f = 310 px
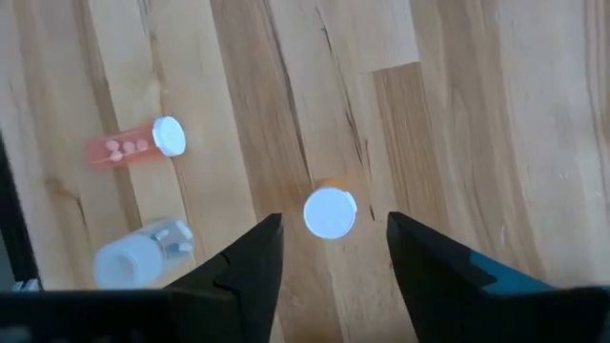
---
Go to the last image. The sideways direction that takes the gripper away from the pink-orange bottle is right.
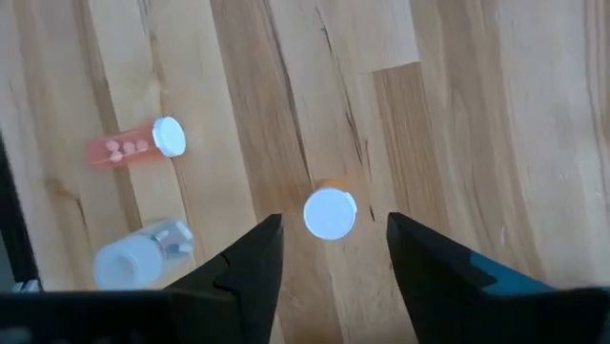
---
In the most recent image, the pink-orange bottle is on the left.
